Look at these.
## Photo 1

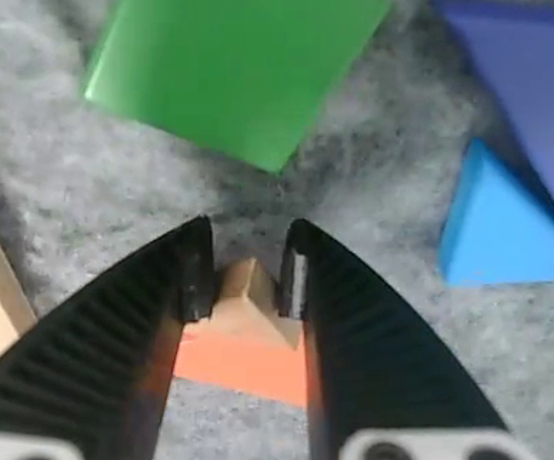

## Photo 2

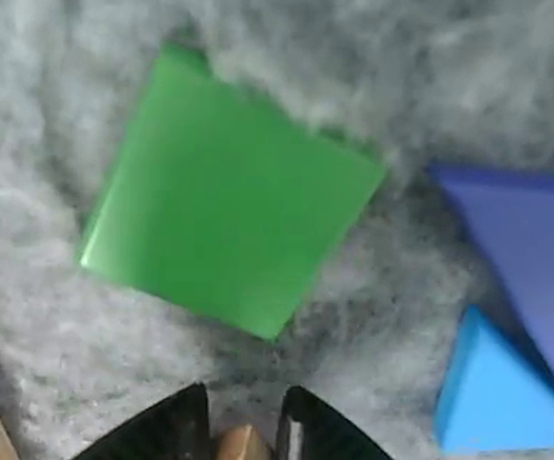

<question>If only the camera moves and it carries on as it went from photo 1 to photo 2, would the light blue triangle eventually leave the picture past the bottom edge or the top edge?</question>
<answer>the bottom edge</answer>
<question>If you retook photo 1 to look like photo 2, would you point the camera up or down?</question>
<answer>up</answer>
